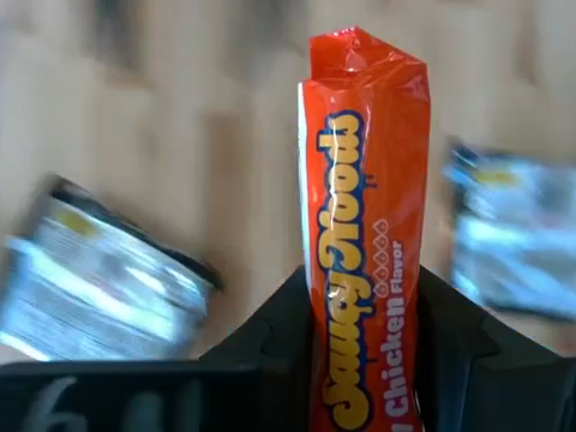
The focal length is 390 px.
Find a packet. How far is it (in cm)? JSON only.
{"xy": [363, 96], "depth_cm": 6.9}
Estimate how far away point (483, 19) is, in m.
0.311
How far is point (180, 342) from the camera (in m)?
0.264
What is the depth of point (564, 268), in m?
0.271
